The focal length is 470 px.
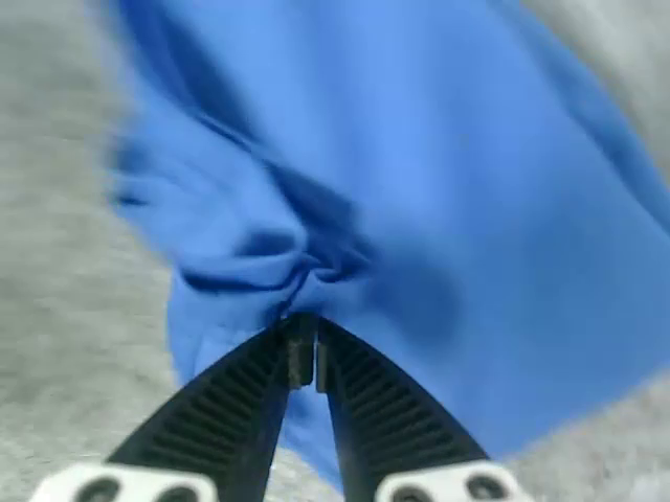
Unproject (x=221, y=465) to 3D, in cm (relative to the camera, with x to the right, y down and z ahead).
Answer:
(-2.1, 3.6, 8.0)

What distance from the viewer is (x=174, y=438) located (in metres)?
0.08

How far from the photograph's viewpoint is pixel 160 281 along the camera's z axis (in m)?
0.16

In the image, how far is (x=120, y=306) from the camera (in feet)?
0.55

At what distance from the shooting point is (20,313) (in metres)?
0.18

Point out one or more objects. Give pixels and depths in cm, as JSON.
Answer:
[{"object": "blue shirt", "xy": [418, 189], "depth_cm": 13.2}]

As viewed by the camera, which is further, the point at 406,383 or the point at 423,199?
the point at 423,199

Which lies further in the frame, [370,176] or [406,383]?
[370,176]

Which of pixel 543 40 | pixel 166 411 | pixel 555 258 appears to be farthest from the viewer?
pixel 555 258

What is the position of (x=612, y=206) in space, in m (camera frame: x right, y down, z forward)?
(0.074, -0.012, 0.131)

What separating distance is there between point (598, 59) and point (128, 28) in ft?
0.39

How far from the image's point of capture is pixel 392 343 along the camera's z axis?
0.508 ft

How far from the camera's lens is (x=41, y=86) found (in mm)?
133

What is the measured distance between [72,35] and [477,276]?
0.13 meters

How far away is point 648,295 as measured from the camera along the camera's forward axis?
143 mm

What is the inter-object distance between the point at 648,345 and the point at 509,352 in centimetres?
4.3

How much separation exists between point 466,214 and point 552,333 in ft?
0.16

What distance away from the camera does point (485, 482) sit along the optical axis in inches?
2.96
